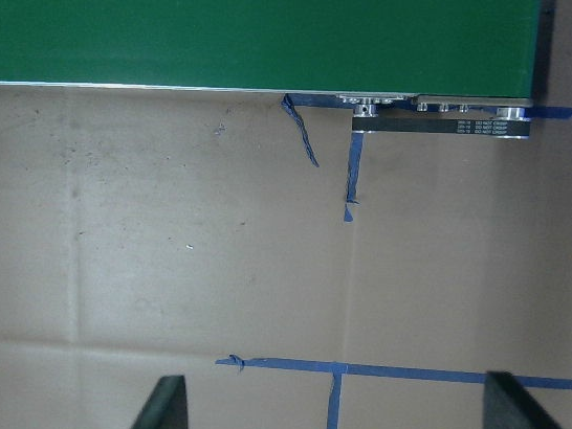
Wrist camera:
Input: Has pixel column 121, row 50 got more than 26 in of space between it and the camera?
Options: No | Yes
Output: No
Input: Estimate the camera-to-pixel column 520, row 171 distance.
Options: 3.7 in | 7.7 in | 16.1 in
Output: 16.1 in
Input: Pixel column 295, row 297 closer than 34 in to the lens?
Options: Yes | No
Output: Yes
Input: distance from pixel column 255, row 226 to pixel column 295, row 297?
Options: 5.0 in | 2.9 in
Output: 2.9 in
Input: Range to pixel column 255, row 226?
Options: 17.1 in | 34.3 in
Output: 17.1 in
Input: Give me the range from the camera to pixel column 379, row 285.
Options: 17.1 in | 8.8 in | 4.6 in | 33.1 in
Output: 17.1 in
